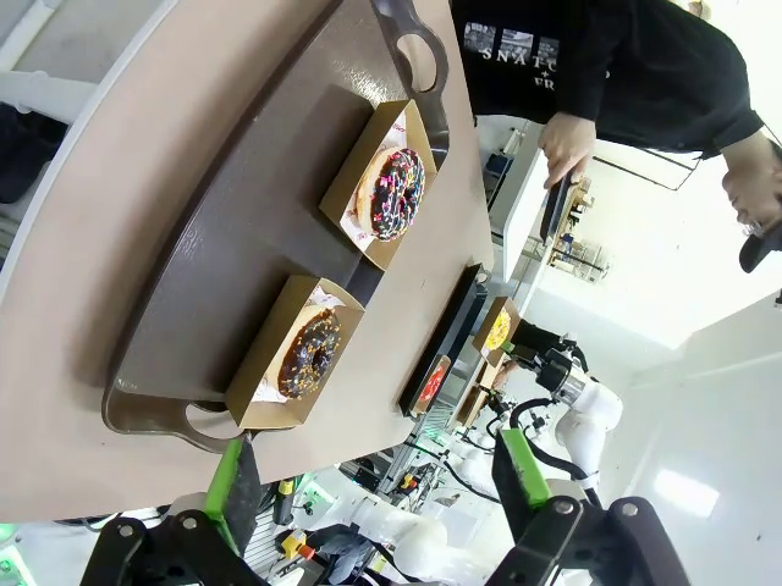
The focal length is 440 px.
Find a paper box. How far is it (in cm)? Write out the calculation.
Location: (270, 414)
Endpoints: (254, 428), (333, 284)
Apparent size = √((333 − 254)² + (428 − 284)²) = 164 px
Real size ≈ 15.0 cm
Depth = focal length × real size ÷ apparent size = 440 × 15.0 ÷ 164 = 40.2 cm
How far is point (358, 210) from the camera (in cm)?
38.4
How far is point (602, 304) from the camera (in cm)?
470.0
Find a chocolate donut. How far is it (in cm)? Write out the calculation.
Location: (310, 353)
Endpoints: (287, 396), (334, 311)
Apparent size = √((334 − 287)² + (396 − 311)²) = 97 px
Real size ≈ 9.2 cm
Depth = focal length × real size ÷ apparent size = 440 × 9.2 ÷ 97 = 41.7 cm
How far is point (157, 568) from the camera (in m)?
0.078
